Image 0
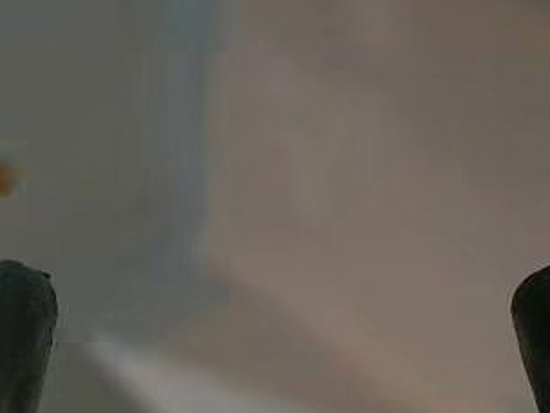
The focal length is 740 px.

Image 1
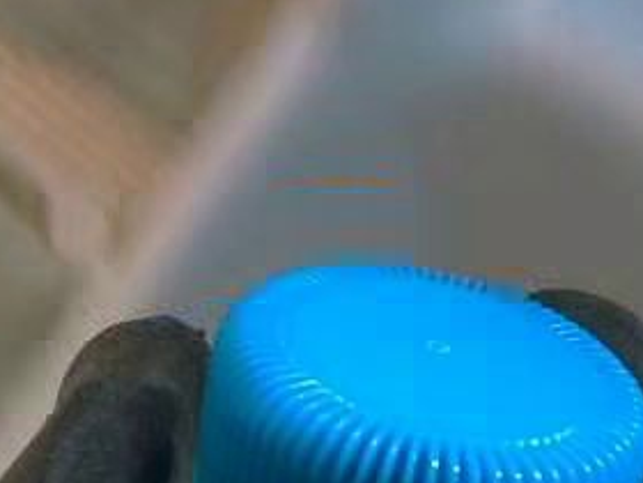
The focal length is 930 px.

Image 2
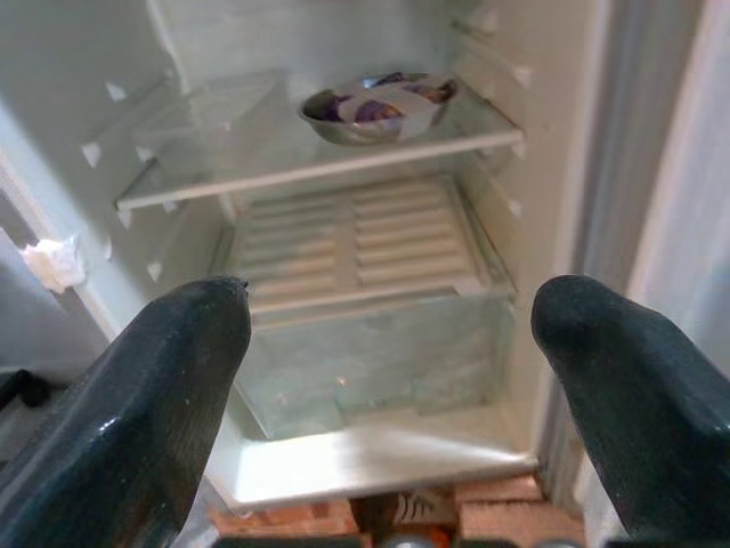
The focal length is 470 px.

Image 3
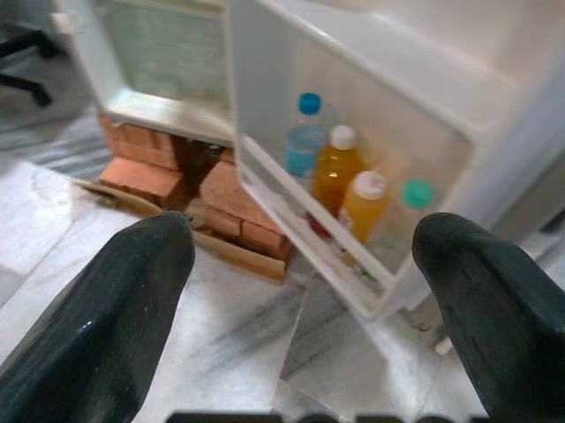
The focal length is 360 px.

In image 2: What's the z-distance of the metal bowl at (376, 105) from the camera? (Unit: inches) around 17.5 inches
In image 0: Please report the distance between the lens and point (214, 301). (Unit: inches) around 10.7 inches
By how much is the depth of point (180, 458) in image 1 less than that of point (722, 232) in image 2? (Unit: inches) 5.8 inches
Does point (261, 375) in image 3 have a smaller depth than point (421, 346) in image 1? nope
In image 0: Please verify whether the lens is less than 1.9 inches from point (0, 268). nope
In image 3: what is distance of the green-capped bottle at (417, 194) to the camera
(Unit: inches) around 15.7 inches
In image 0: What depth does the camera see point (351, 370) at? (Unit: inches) around 9.5 inches
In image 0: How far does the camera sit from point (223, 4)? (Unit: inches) around 8.6 inches
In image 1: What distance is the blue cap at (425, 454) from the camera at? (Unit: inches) around 2.2 inches
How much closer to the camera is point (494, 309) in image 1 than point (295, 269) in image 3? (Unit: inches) 31.7 inches
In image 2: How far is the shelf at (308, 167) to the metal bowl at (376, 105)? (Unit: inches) around 3.5 inches
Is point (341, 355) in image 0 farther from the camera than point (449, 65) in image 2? nope
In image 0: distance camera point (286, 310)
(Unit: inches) around 10.1 inches
